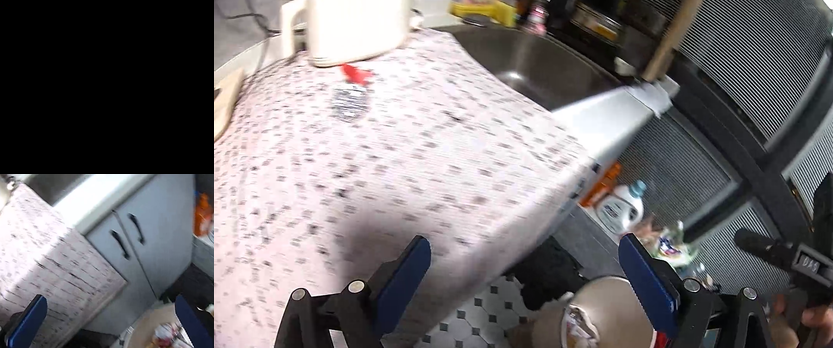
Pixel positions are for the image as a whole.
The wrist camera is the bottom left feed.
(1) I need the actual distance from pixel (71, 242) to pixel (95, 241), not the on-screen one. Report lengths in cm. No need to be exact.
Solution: 7 centimeters
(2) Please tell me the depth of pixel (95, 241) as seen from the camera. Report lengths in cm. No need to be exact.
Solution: 37 centimeters
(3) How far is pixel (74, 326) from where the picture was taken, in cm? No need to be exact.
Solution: 49 centimeters
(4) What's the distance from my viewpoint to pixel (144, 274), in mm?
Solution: 646 millimeters
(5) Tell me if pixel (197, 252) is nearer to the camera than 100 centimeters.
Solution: yes
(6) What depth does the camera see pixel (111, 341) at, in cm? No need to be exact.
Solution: 98 centimeters
